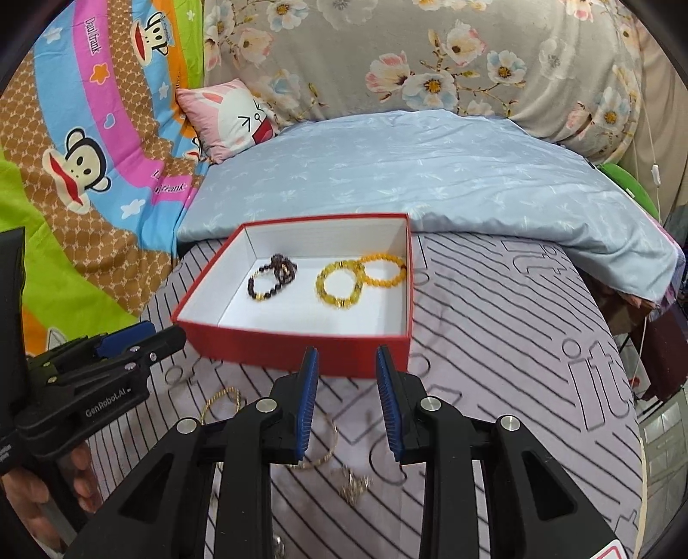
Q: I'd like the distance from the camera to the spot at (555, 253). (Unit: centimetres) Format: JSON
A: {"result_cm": 31.9}
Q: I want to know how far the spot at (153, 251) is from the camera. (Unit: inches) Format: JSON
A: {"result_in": 16.9}
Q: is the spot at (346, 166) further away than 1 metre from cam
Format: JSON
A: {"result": false}
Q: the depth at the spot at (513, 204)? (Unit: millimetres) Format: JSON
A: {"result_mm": 367}
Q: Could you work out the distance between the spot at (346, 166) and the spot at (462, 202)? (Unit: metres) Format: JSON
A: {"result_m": 0.281}
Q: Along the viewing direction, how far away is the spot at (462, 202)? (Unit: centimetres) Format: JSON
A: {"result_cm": 37.5}
